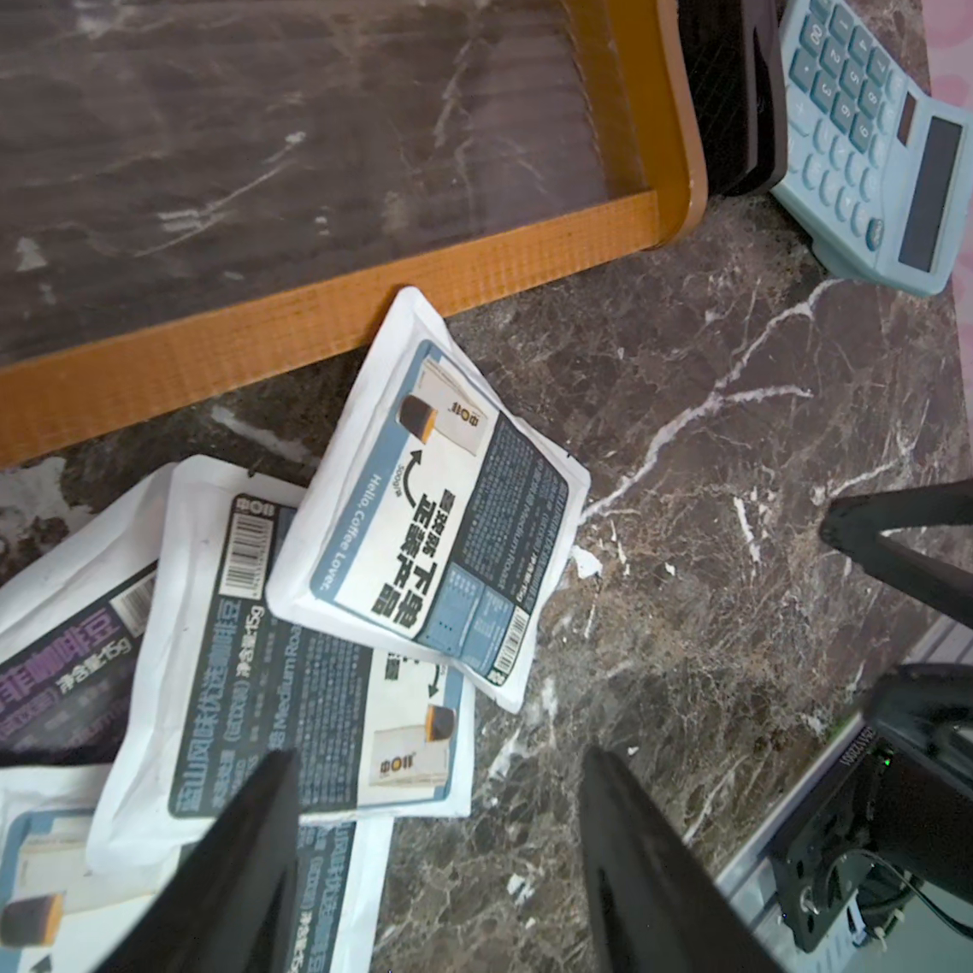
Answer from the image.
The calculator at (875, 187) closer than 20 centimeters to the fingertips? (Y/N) N
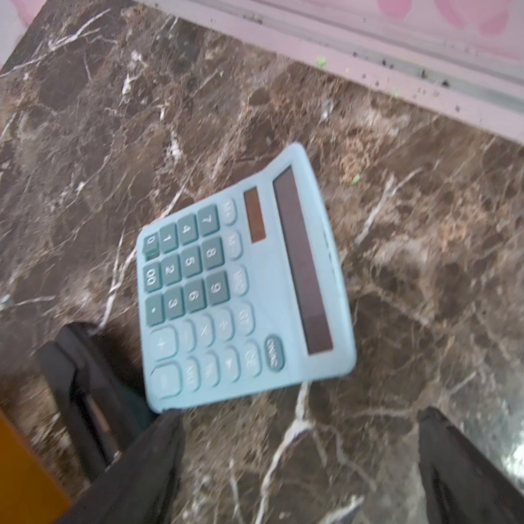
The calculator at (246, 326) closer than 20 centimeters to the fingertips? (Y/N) Y
